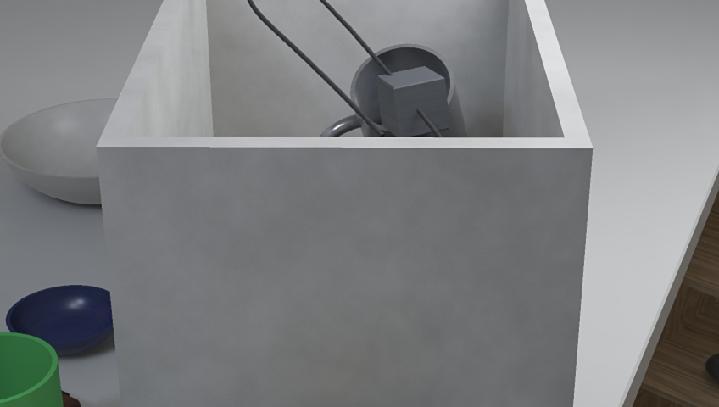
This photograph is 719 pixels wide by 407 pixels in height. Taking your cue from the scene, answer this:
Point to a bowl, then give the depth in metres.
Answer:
(64,317), 0.993 metres

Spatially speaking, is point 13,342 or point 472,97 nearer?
point 13,342

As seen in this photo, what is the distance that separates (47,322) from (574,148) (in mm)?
438

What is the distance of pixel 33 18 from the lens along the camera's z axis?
1.605m

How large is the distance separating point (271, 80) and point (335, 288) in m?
0.373

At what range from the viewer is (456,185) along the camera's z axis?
737 millimetres

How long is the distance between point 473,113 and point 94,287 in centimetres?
33.2

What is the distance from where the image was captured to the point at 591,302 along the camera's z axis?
101.9 cm

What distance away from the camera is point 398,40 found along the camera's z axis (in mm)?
1088

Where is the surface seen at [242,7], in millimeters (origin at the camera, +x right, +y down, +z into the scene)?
(-90, -152, 1079)

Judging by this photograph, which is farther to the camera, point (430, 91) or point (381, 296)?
point (430, 91)

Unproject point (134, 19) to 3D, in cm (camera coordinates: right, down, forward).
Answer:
(-25.8, -21.1, 159.8)

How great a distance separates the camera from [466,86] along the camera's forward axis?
110.5cm

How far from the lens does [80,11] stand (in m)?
1.627

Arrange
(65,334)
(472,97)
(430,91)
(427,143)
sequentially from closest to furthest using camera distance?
1. (427,143)
2. (430,91)
3. (65,334)
4. (472,97)

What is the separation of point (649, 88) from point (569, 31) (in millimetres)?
183

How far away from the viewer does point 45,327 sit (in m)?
0.982

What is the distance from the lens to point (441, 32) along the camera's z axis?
108.5 centimetres
